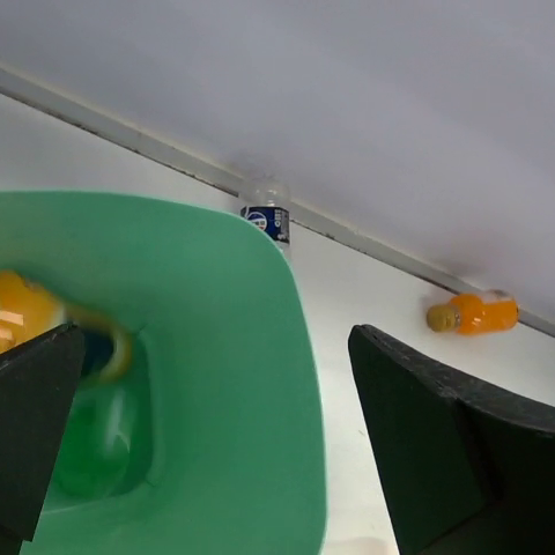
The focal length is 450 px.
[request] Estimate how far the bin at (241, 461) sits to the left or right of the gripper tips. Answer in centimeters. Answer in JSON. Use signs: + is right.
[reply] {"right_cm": 1.1}
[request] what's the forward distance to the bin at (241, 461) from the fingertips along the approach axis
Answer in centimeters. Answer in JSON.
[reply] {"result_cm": 1.1}
